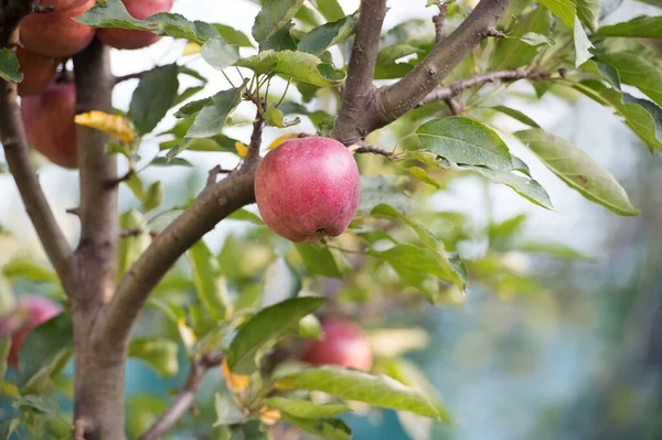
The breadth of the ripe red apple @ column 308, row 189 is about 7.0 cm.
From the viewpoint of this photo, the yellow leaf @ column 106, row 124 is 86.7 cm away.
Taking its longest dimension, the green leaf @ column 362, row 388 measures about 12.0 cm.
